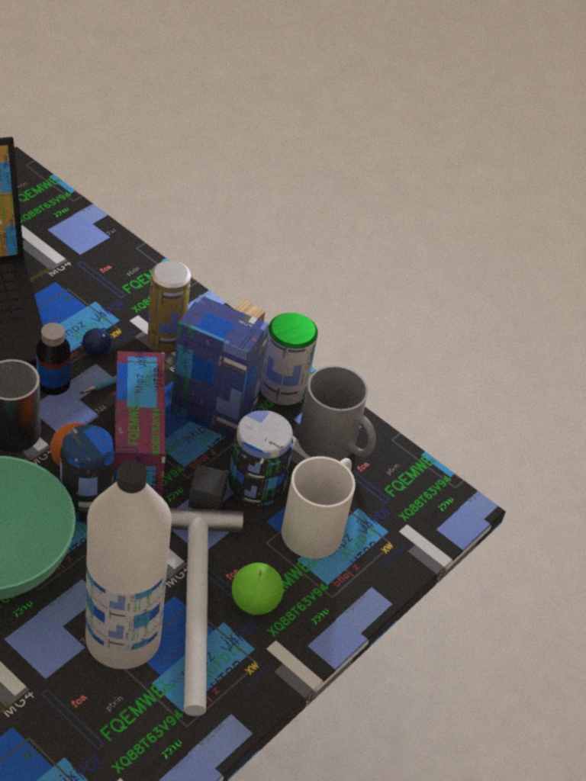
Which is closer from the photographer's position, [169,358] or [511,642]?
[169,358]

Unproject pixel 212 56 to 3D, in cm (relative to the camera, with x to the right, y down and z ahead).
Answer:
(-21.4, -88.9, 366.9)

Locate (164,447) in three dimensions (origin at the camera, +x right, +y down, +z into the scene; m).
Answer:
(-0.157, 0.070, 1.687)

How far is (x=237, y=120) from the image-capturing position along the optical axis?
3497 millimetres

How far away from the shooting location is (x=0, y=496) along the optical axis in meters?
1.70

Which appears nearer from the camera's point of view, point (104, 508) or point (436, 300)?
point (104, 508)

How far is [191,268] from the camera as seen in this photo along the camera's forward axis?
3115 millimetres

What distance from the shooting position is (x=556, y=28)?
3964 millimetres

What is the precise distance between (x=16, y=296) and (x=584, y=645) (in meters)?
1.27

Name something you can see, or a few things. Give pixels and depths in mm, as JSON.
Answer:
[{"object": "bottle", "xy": [127, 570], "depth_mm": 1442}, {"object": "block", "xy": [207, 488], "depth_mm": 1730}]

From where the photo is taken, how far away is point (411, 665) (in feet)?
8.17

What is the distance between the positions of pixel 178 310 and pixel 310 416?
0.24 metres

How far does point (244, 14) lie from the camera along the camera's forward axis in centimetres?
382.2

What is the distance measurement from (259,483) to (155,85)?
2.06 m

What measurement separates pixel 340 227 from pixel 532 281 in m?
0.47

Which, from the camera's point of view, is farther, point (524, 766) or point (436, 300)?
point (436, 300)

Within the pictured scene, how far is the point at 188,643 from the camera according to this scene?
160.1cm

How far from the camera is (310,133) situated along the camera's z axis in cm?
349.9
